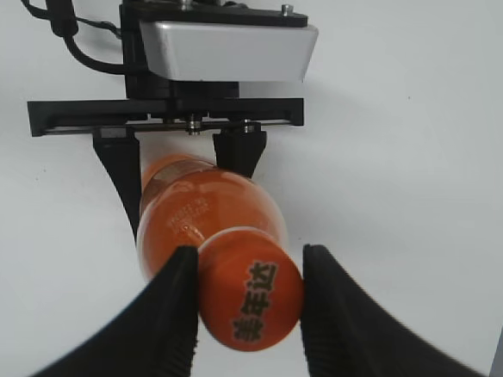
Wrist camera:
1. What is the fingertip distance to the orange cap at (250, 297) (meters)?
roughly 0.012 meters
